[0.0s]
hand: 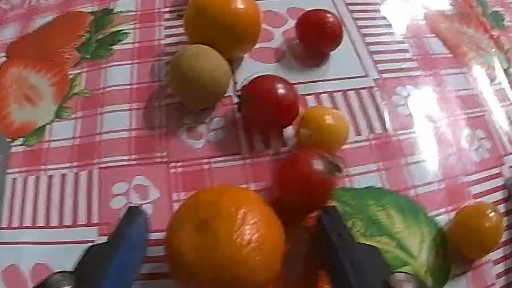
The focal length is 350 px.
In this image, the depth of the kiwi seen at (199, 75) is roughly 13.8 cm.
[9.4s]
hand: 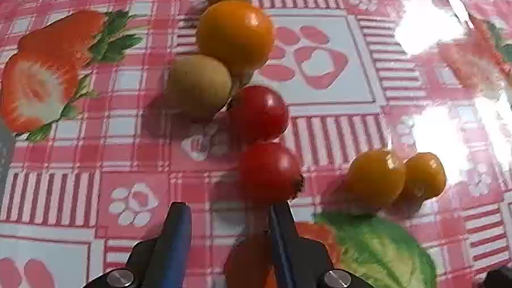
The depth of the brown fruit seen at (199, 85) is 13.9 cm.
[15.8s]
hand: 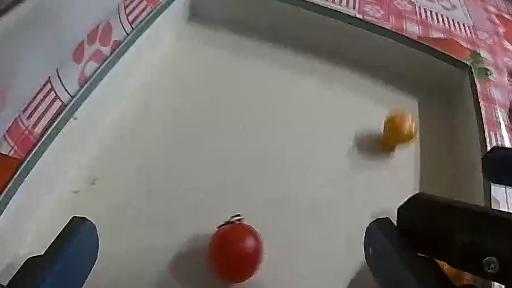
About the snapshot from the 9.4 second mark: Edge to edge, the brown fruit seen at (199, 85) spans 2.8 cm.
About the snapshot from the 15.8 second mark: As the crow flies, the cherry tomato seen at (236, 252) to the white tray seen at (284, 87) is 11.9 cm.
